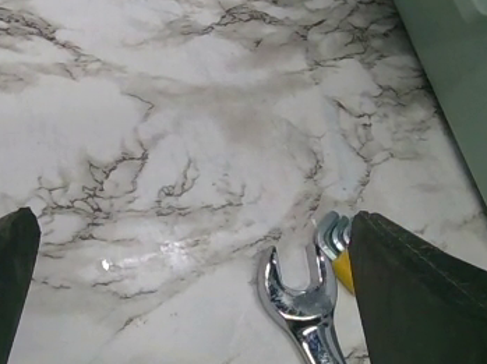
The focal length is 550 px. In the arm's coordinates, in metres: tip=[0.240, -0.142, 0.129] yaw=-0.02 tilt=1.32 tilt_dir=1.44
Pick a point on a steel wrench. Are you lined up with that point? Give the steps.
Steel wrench: at (319, 355)
Spot straight below the gripper: (109, 297)
Offset right in the picture ≈ 0.105 m
Offset up in the picture ≈ -0.022 m
Picture right, in the arm's axes = (cos(yaw), sin(yaw)) = (cos(-0.02), sin(-0.02)) = (1.000, -0.020)
Picture up, in the arm's axes = (-sin(yaw), cos(yaw)) = (0.020, 1.000)
Move = offset right × picture right + offset up × picture up = 0.105 × (1.000, -0.020) + (-0.022) × (0.020, 1.000) = (0.105, -0.024) m
Goal = tip + move = (0.240, -0.142) + (0.105, -0.024) = (0.345, -0.166) m
Distance to move = √(0.105² + (-0.024)²) = 0.108 m
Lined up (within 0.02 m)? 0.108 ≥ 0.02, so no
